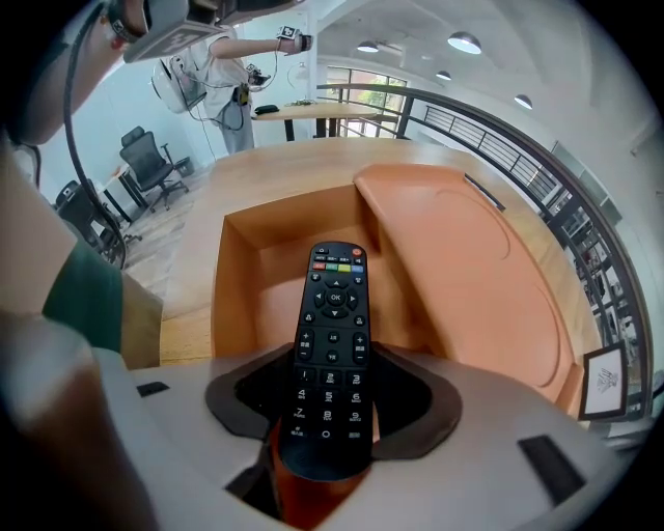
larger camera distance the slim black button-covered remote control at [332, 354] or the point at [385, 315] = point at [385, 315]
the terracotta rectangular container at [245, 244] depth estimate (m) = 0.141
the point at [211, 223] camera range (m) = 0.186
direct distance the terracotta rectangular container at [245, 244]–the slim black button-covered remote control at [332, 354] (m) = 0.125
